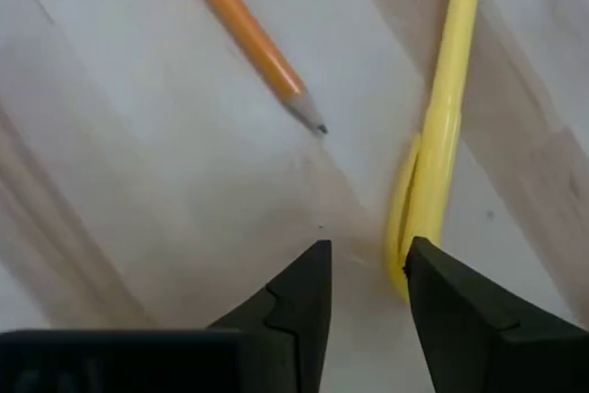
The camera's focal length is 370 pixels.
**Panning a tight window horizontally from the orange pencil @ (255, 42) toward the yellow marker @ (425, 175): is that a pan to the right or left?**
right

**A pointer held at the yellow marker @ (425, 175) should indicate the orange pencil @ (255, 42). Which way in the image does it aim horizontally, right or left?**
left

